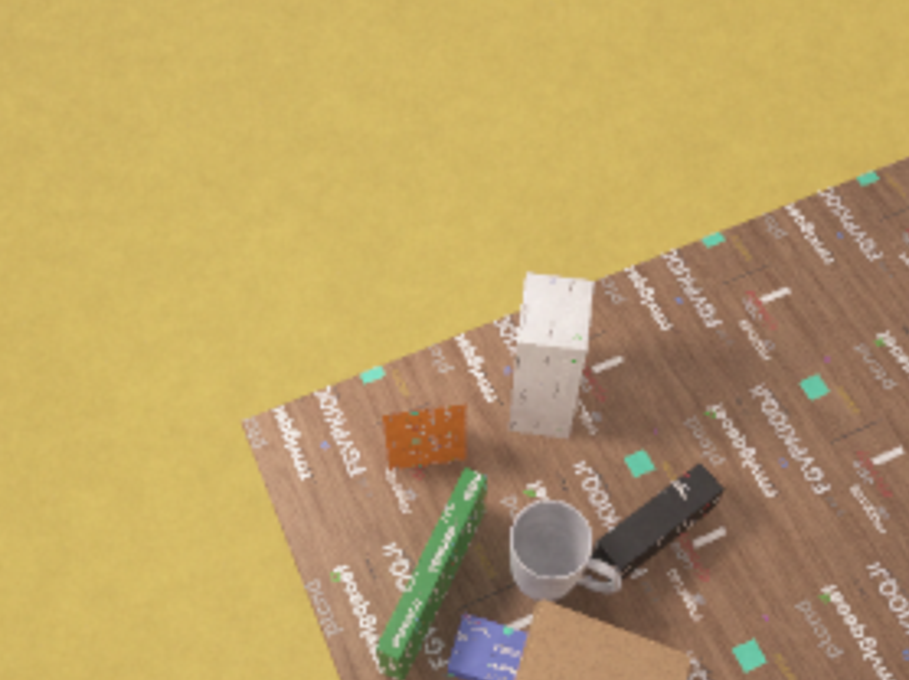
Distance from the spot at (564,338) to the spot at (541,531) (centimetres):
22.0
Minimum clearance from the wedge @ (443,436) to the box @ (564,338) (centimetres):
5.1
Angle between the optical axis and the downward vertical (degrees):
29
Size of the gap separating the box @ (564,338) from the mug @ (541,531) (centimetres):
11.0
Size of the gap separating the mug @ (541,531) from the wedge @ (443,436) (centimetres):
10.7
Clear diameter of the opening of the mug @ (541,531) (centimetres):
7.5
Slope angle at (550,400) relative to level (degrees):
90
